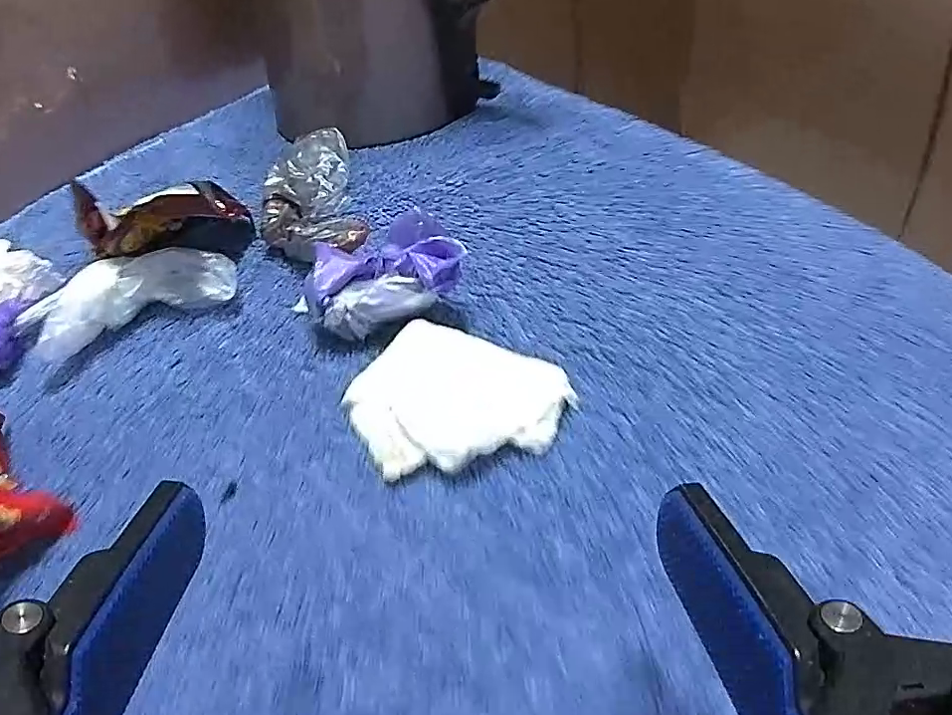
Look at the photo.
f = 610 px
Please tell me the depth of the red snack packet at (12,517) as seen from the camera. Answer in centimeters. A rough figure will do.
The red snack packet at (12,517) sits about 18 cm away.
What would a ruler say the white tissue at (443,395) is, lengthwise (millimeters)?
It measures roughly 80 mm.
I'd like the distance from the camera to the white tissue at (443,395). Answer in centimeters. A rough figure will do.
Roughly 21 cm.
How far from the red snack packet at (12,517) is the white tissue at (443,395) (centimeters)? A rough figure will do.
Around 17 cm, point to point.
